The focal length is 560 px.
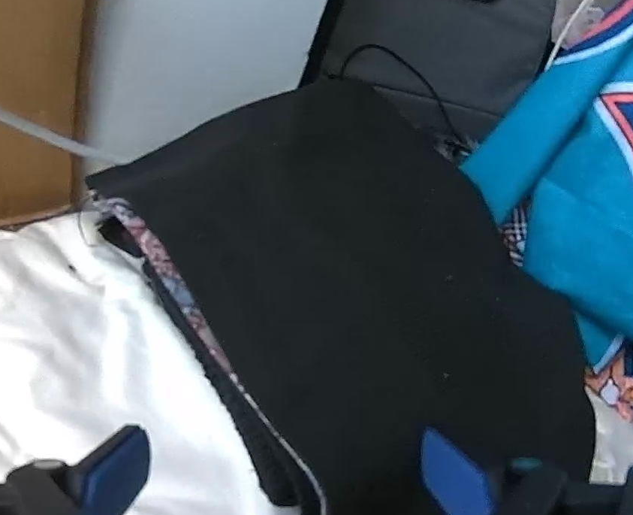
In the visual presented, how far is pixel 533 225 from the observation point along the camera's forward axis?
0.417 metres

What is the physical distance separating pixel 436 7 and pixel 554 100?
1.161 ft

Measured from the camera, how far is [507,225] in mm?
433

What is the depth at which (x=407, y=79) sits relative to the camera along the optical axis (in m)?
0.713

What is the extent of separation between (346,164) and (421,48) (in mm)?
437

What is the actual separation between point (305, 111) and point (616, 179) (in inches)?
8.91

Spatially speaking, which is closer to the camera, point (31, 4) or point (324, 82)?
point (31, 4)

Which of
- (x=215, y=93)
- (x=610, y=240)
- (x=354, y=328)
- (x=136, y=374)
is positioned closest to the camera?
(x=354, y=328)

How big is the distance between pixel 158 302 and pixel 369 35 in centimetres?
48.6

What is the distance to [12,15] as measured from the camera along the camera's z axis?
28.4cm

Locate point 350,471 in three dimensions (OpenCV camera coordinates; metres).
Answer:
(0.014, 0.087, 0.217)

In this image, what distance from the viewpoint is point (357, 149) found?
35.6 centimetres

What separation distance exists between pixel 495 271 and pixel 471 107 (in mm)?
472

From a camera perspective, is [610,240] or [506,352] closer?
[506,352]

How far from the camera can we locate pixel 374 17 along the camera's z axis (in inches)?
26.00

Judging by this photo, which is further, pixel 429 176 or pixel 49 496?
pixel 429 176

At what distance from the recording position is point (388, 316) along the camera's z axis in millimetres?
267

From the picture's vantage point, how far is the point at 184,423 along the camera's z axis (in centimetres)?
28.0

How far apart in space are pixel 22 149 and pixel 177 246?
19.2cm

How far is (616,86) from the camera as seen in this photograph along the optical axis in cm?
35.3

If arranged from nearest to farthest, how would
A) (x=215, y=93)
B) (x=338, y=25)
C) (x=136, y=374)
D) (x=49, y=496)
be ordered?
(x=49, y=496), (x=136, y=374), (x=215, y=93), (x=338, y=25)

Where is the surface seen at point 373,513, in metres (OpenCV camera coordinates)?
(0.025, 0.109, 0.220)

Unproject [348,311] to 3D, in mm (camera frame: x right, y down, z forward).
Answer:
(15, 25, 257)
